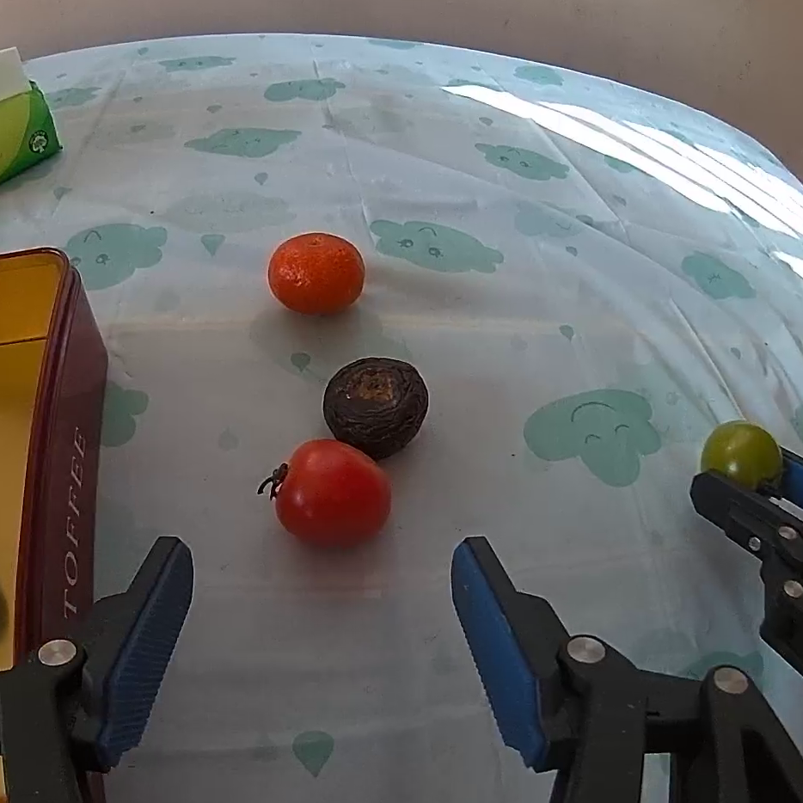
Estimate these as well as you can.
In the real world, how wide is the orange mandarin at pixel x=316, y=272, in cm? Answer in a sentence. The orange mandarin at pixel x=316, y=272 is approximately 3.9 centimeters in width.
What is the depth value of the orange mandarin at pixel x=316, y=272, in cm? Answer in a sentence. From where the picture was taken, the orange mandarin at pixel x=316, y=272 is about 19.8 centimeters away.
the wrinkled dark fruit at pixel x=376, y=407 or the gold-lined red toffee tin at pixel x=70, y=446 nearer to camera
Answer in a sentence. Of the wrinkled dark fruit at pixel x=376, y=407 and the gold-lined red toffee tin at pixel x=70, y=446, the one in front from the camera's view is the gold-lined red toffee tin.
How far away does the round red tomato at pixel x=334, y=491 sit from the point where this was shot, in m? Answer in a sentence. The z-distance from the camera to the round red tomato at pixel x=334, y=491 is 0.145 meters.
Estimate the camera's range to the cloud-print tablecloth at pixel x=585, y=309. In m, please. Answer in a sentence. The depth of the cloud-print tablecloth at pixel x=585, y=309 is 0.235 meters.
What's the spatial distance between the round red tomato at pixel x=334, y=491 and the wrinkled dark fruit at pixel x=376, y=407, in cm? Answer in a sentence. Measured point to point, the round red tomato at pixel x=334, y=491 and the wrinkled dark fruit at pixel x=376, y=407 are 3.6 centimeters apart.
